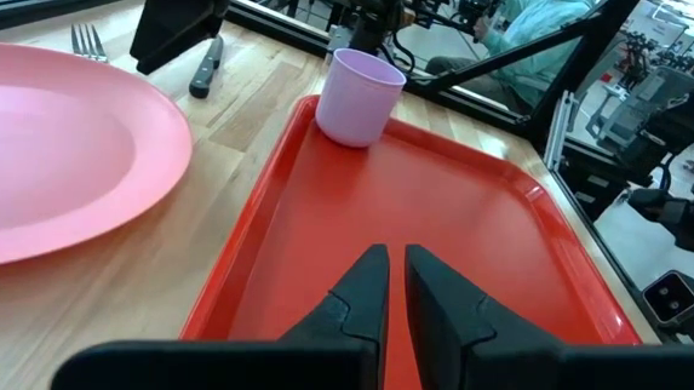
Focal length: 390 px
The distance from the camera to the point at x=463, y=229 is 414 millimeters.
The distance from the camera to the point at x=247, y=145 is 409 millimeters.
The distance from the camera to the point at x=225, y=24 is 686 millimeters.
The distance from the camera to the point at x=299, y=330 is 64 millimeters.
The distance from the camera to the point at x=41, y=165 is 291 millimeters.
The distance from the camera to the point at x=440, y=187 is 475 millimeters.
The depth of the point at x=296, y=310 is 264 millimeters.
